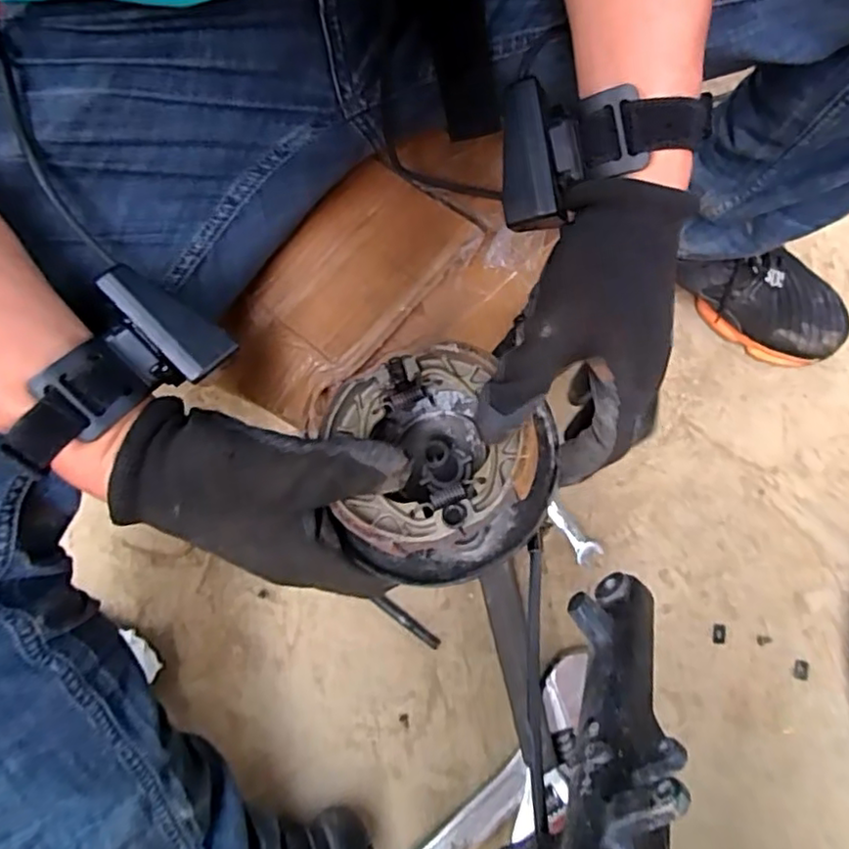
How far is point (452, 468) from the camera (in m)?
0.296
